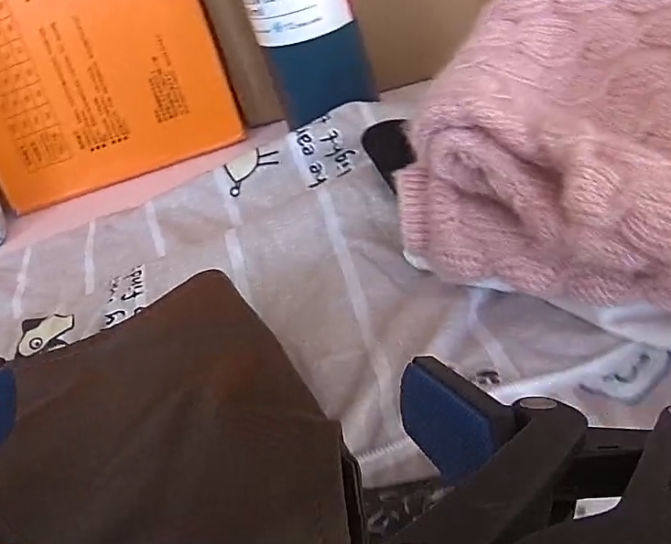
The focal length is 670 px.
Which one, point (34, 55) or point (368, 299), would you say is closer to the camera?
point (368, 299)

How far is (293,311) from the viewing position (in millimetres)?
284

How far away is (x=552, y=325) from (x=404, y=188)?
0.077 meters

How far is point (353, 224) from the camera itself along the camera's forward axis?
31.4 centimetres

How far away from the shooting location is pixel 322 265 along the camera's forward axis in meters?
0.300

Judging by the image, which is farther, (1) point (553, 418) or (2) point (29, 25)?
(2) point (29, 25)

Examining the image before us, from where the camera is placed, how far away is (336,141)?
39.1 cm

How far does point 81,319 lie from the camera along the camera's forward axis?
29.9cm

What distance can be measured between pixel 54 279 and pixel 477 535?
1.183 ft

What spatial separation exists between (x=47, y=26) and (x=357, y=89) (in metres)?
0.223

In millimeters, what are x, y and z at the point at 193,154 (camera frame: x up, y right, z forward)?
(87, -104, 495)

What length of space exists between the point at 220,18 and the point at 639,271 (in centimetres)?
36.4

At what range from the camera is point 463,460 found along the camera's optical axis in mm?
115

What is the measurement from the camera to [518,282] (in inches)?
8.93

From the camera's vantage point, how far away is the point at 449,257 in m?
0.242

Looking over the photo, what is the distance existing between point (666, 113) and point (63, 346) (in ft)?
0.813

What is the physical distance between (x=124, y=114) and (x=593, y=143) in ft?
1.216

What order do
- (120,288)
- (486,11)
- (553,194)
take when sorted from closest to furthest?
(553,194)
(486,11)
(120,288)

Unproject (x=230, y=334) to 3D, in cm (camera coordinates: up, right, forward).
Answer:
(-2.3, -3.8, 24.8)

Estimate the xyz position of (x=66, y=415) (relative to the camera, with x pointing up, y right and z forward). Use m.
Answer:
(-0.055, -0.098, 0.238)

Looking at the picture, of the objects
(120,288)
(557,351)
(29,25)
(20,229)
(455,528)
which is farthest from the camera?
(20,229)

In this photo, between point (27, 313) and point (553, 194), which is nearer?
point (553, 194)

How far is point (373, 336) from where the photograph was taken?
10.39 inches
